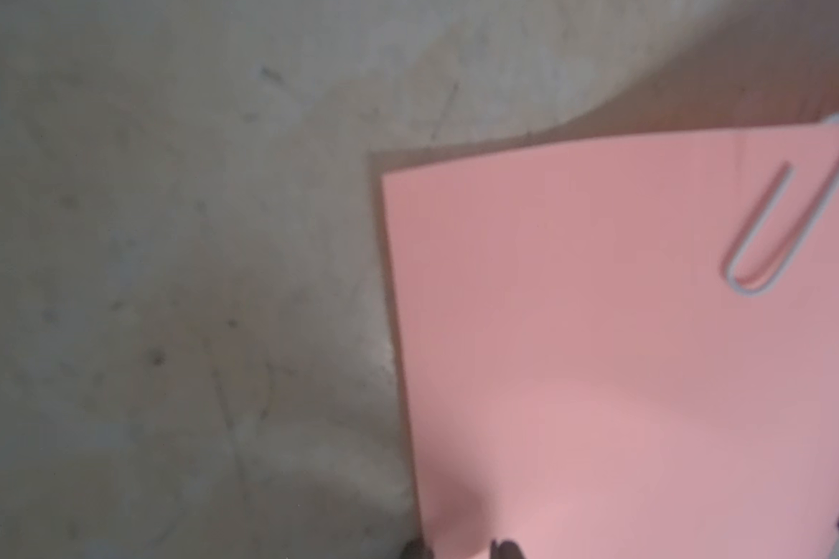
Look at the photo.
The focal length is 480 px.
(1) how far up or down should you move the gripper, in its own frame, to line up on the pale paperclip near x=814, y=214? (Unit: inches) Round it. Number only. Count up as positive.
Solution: 2
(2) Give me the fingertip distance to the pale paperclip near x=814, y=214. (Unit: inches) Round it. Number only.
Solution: 4
